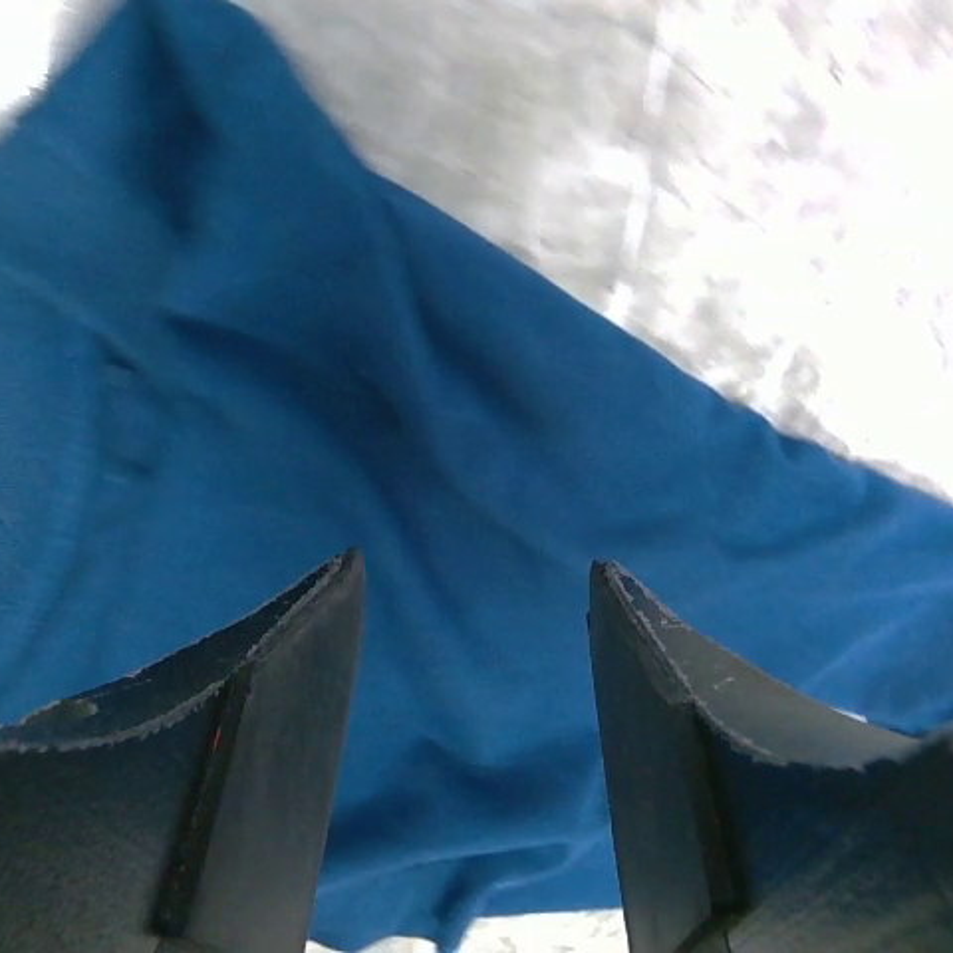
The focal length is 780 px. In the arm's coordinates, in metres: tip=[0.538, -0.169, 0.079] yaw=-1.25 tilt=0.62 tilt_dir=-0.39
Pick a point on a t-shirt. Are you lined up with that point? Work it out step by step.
T-shirt: pixel (370, 477)
Where the gripper would land if lowered vertically: (389, 467)
Gap right in the picture ≈ -0.005 m
Gap up in the picture ≈ -0.002 m
Picture right, in the arm's axes = (cos(yaw), sin(yaw)) = (cos(-1.25), sin(-1.25)) = (0.315, -0.949)
Picture up, in the arm's axes = (-sin(yaw), cos(yaw)) = (0.949, 0.315)
Move = gap right * picture right + gap up * picture up = -0.005 * (0.315, -0.949) + (-0.002) * (0.949, 0.315) = (-0.003, 0.004) m
Goal = tip + move = (0.538, -0.169) + (-0.003, 0.004) = (0.535, -0.165) m
Distance to move = sqrt((-0.003)^2 + 0.004^2) = 0.005 m
Lined up (within 0.02 m)? 0.005 < 0.02, so yes
